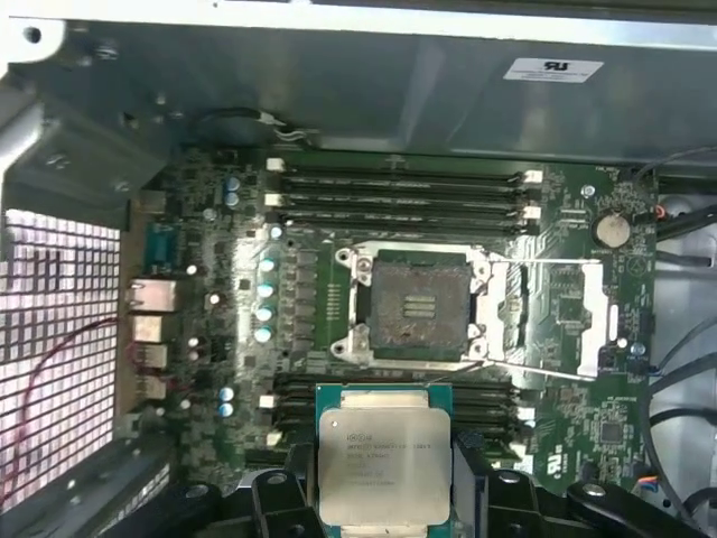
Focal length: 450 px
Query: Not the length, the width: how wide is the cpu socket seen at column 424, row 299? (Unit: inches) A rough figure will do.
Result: 3 in
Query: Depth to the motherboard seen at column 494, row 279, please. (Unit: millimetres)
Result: 262 mm
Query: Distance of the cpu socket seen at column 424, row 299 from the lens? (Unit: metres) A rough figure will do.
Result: 0.27 m
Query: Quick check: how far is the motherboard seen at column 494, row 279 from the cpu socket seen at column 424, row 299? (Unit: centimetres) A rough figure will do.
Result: 4 cm
